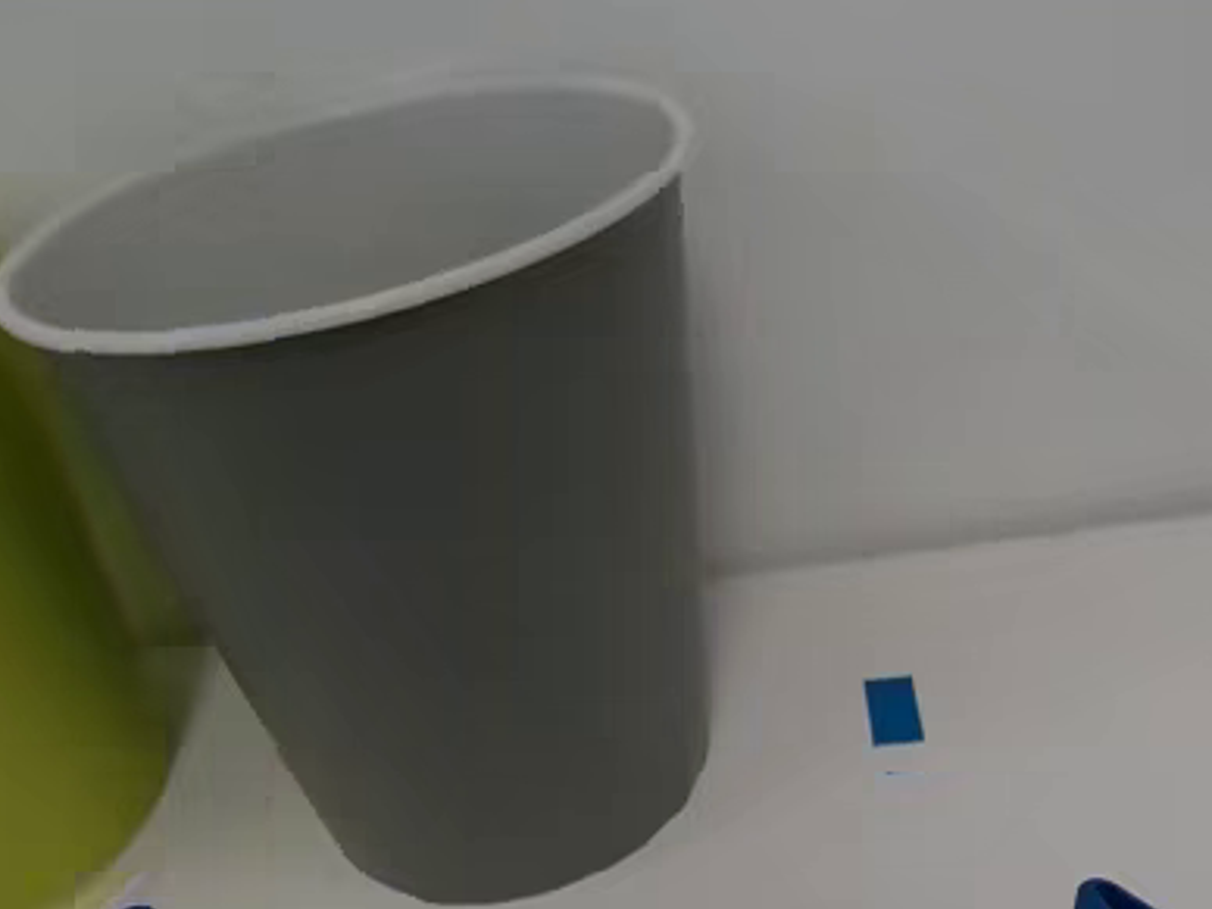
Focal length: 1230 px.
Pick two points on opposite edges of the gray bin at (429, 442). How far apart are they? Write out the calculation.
Physical span ≈ 26.8 cm
Edge pixels: (337, 121), (359, 867)
Span in pixels = √((359 - 337)² + (867 - 121)²) = 746 px
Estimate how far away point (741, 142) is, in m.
0.450
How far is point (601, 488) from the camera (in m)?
0.346
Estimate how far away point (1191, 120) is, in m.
0.450
